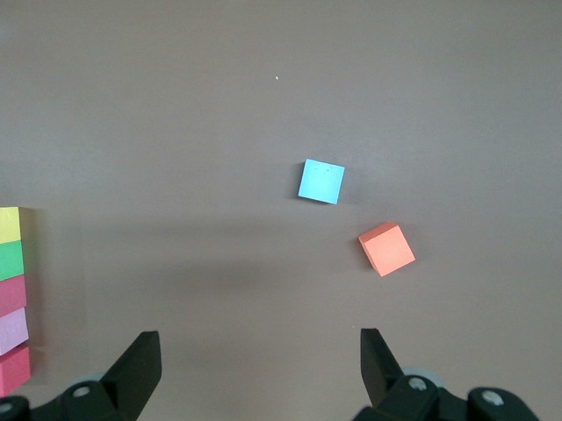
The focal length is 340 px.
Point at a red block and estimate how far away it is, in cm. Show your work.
Position in the image: (14, 363)
Edge pixels: (15, 348), (15, 388)
Size in the image = 388 - 348 = 40 px
Physical size ≈ 6.9 cm
Distance from the camera = focal length · physical size / size in the image = 340 · 6.9 / 40 = 58.6 cm
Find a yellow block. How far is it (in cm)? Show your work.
Position in the image: (10, 232)
Edge pixels: (10, 207), (10, 241)
Size in the image = 241 - 207 = 34 px
Physical size ≈ 5.9 cm
Distance from the camera = focal length · physical size / size in the image = 340 · 5.9 / 34 = 59.0 cm
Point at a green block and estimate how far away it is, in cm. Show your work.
Position in the image: (10, 250)
Edge pixels: (11, 242), (11, 277)
Size in the image = 277 - 242 = 35 px
Physical size ≈ 6.1 cm
Distance from the camera = focal length · physical size / size in the image = 340 · 6.1 / 35 = 59.3 cm
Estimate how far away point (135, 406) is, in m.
0.121
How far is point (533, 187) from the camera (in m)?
0.578
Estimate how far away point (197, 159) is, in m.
0.587
